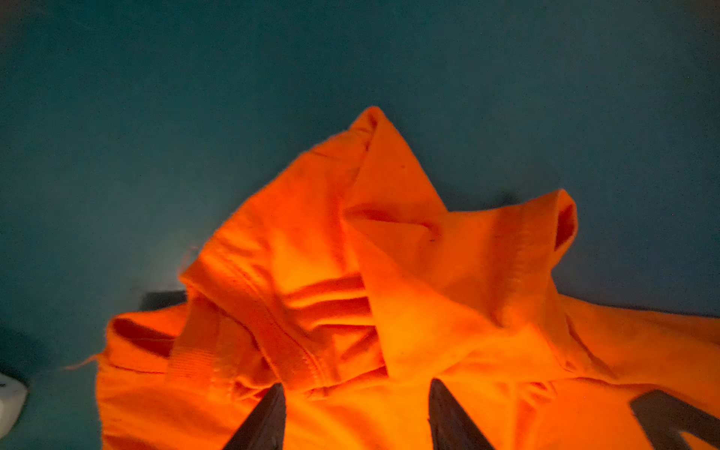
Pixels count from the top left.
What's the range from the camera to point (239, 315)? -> 5.5 inches.
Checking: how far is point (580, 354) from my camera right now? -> 6.4 inches.
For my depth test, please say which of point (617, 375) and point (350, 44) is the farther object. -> Point (617, 375).
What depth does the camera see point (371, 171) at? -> 5.5 inches.
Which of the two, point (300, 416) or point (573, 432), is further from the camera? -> Point (573, 432).
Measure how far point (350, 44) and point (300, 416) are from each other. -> 8.4 inches.
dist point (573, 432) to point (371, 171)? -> 10.0 inches.
